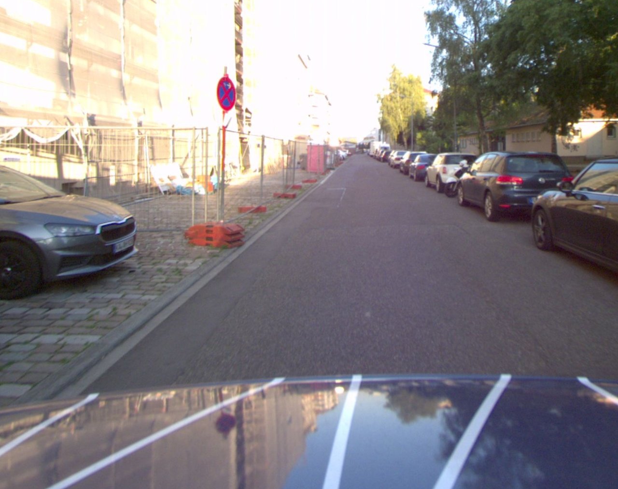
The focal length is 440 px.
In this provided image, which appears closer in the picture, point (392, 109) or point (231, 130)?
point (231, 130)

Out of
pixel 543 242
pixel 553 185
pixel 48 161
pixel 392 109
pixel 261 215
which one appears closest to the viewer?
pixel 543 242

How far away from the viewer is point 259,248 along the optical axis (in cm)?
806

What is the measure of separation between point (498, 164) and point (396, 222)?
253cm

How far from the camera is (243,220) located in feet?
32.7

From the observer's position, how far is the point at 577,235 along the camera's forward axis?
505 cm

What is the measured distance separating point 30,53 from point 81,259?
9926mm

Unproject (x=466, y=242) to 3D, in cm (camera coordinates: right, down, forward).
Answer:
(279, -4, 761)

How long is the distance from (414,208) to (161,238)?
6.66m

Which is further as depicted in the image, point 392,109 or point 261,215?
point 392,109

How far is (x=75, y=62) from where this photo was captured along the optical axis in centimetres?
1375

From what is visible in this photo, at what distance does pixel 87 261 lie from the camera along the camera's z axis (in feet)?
17.6

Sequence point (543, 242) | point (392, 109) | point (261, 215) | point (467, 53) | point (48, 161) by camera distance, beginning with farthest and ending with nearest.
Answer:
point (392, 109) > point (467, 53) > point (48, 161) > point (261, 215) > point (543, 242)

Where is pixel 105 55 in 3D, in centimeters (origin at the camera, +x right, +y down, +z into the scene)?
(-593, -556, 1287)

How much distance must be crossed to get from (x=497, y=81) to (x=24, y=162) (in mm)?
15836

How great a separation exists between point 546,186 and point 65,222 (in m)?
7.75

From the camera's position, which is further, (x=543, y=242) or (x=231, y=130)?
(x=231, y=130)

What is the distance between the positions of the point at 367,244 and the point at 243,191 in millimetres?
10647

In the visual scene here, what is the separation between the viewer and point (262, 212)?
1155cm

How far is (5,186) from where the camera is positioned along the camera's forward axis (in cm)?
630

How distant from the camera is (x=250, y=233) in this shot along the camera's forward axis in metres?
9.39

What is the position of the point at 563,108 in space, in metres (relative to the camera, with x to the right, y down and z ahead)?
(9.20, -4.75, 14.31)

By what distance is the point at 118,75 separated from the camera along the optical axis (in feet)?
44.2
